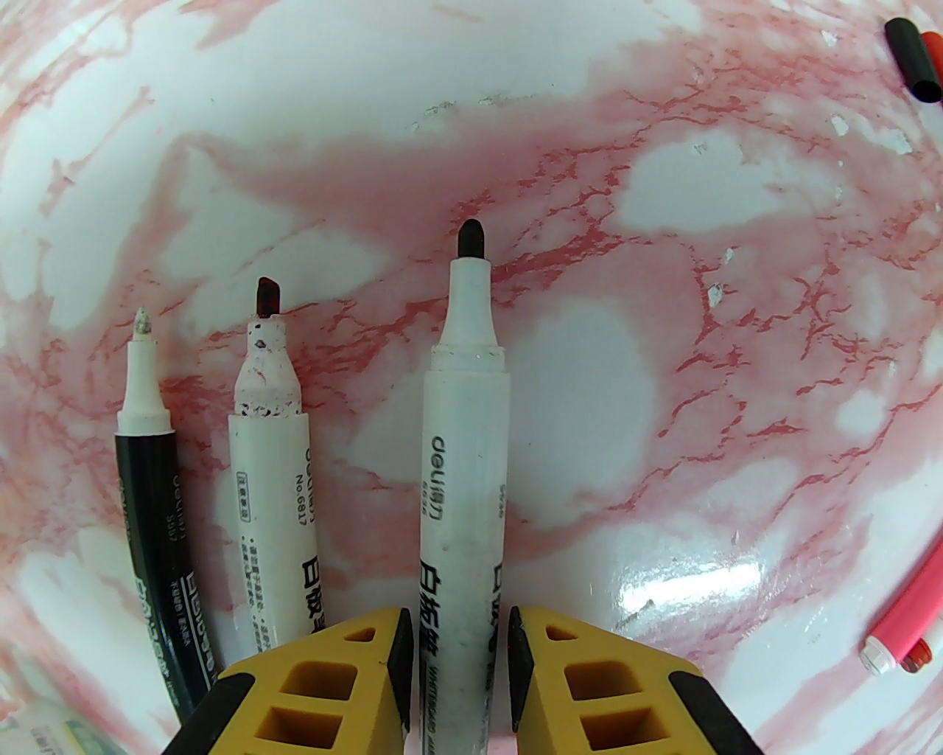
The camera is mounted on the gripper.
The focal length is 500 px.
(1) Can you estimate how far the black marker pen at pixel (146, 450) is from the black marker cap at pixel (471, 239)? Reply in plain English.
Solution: ~3.0 inches
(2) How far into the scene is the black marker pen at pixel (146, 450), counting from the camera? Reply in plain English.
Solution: Looks like 3.4 inches.
